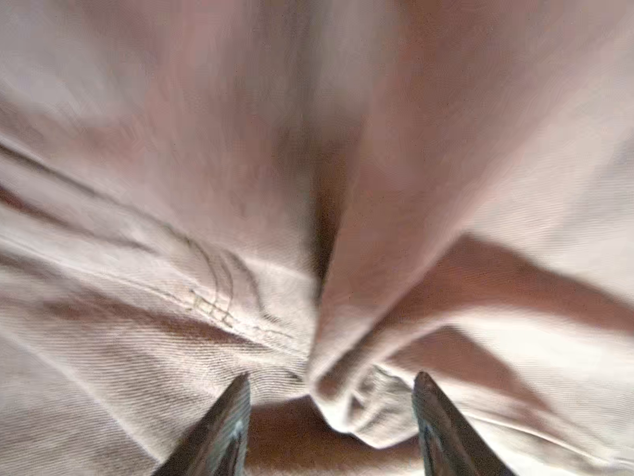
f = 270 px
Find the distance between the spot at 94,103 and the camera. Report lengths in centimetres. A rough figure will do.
10 centimetres

